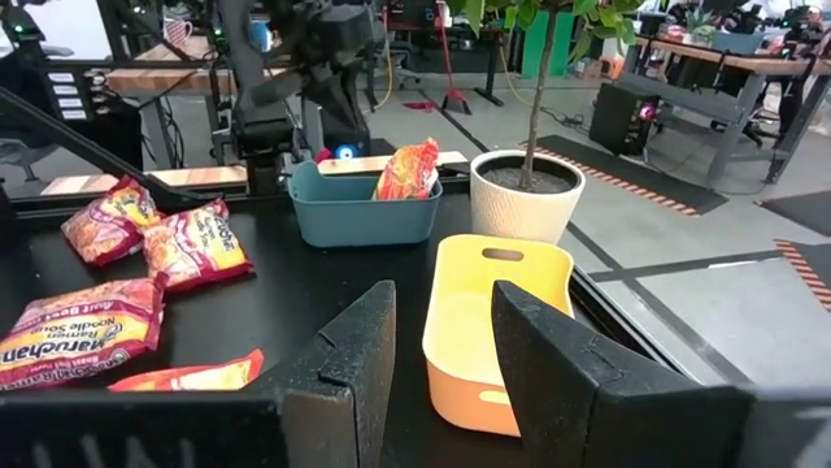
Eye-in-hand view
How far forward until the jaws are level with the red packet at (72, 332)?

242 millimetres

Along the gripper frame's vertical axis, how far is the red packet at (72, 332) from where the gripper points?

down: 170 millimetres

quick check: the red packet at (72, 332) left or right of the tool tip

left

